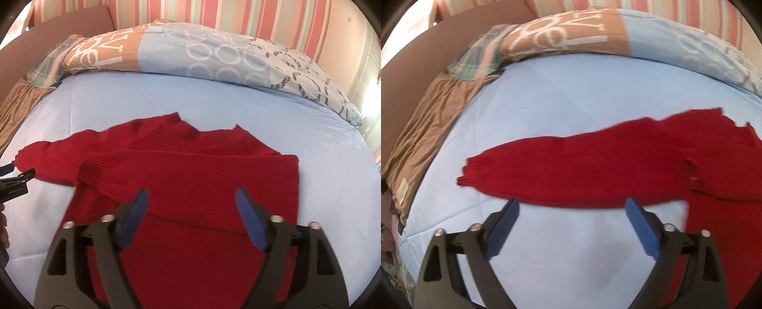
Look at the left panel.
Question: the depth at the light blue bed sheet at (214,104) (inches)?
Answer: 14.8in.

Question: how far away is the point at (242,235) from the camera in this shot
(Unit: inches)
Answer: 7.0in.

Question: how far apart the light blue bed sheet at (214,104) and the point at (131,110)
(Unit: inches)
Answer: 8.6in.

